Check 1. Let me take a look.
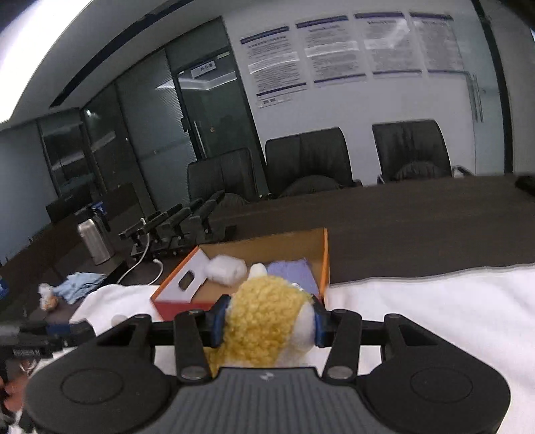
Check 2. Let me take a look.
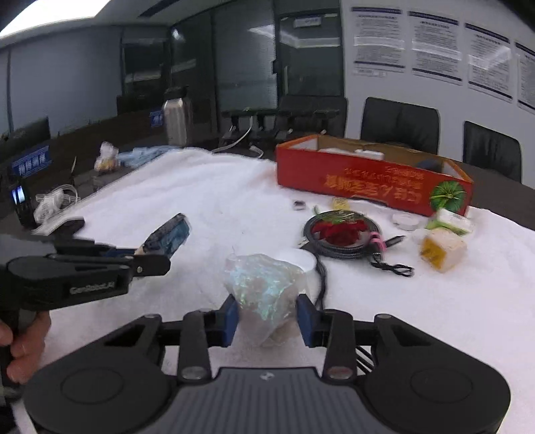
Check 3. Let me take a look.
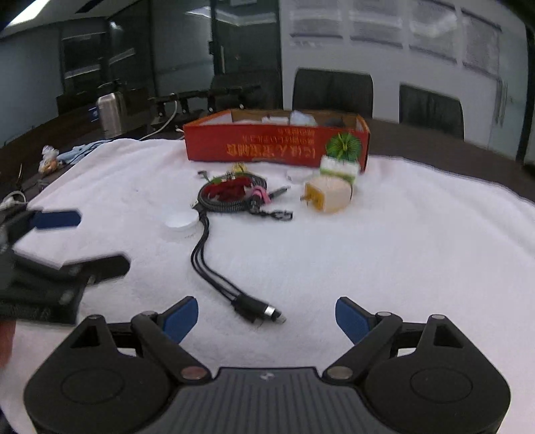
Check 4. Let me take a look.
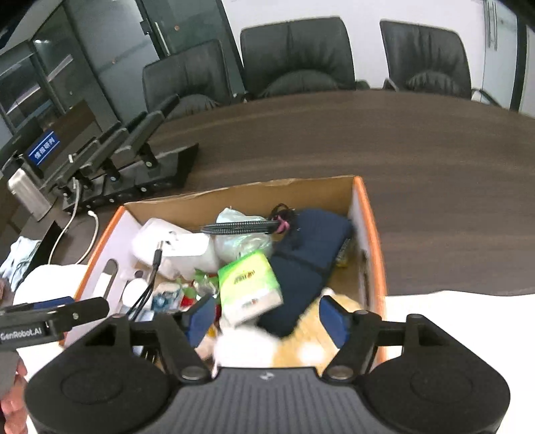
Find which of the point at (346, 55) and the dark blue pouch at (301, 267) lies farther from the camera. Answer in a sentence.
In terms of distance to the camera, between the point at (346, 55) and the dark blue pouch at (301, 267) the larger belongs to the point at (346, 55).
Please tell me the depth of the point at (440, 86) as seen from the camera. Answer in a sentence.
From where the picture was taken, the point at (440, 86) is about 82.2 cm away.
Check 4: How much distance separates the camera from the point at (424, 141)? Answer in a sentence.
Along the camera's viewing axis, the point at (424, 141) is 36.8 cm out.
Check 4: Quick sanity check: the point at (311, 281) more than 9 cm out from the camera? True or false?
True
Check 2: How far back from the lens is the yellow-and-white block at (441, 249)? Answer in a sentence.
From where the picture was taken, the yellow-and-white block at (441, 249) is about 21.7 cm away.
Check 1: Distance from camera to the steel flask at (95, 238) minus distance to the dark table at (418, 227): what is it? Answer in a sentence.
The difference in camera distance, the steel flask at (95, 238) minus the dark table at (418, 227), is 35.9 cm.
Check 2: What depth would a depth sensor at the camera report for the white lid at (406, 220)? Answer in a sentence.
Along the camera's viewing axis, the white lid at (406, 220) is 30.5 cm out.
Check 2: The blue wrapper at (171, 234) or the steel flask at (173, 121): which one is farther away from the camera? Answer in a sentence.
Of the pair the blue wrapper at (171, 234) and the steel flask at (173, 121), the one farther out is the steel flask.
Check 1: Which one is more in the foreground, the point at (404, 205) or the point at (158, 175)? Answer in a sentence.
Depth-wise, of the point at (404, 205) and the point at (158, 175), the nearer is the point at (404, 205).
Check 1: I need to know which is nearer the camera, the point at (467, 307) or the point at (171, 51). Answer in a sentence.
Depth-wise, of the point at (467, 307) and the point at (171, 51), the nearer is the point at (467, 307).
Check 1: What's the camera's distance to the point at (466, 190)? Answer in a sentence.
In camera coordinates, the point at (466, 190) has a depth of 64.5 cm.
